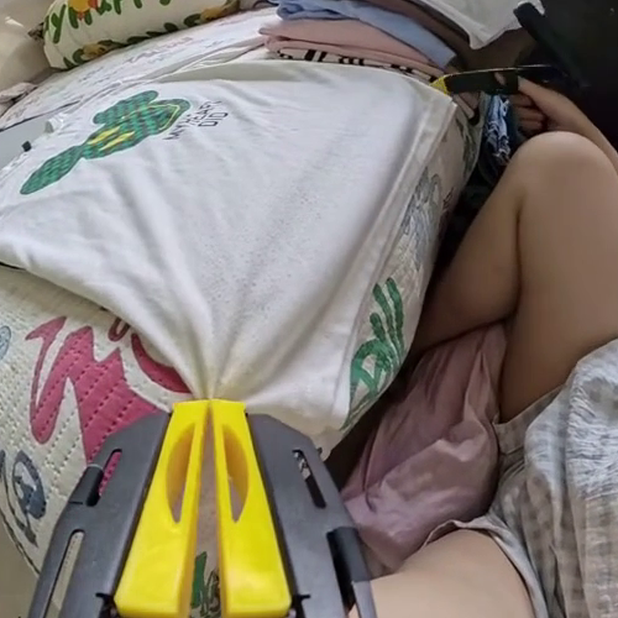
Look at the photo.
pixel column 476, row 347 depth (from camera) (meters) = 0.52
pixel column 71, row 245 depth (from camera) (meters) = 0.27
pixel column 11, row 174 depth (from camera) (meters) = 0.46
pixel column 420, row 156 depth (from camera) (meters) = 0.37
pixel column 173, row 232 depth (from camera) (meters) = 0.26
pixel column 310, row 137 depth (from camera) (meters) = 0.33
